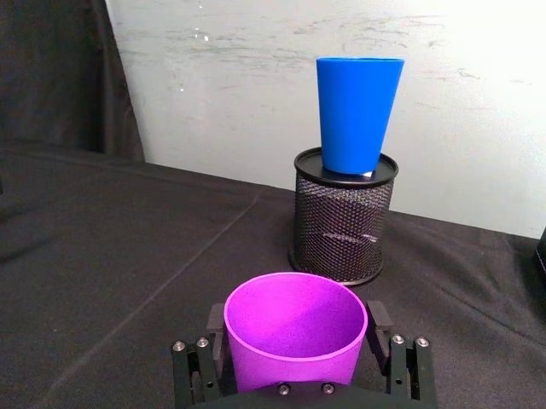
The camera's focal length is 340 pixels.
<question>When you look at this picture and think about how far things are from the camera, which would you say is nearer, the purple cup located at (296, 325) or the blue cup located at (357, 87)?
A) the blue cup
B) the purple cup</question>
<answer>B)</answer>
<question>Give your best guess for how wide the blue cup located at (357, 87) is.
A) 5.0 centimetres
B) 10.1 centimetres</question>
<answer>A)</answer>
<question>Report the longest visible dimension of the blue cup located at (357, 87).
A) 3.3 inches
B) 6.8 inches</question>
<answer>A)</answer>
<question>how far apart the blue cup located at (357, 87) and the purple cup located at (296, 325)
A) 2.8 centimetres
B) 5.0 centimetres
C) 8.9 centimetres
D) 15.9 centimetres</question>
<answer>D)</answer>
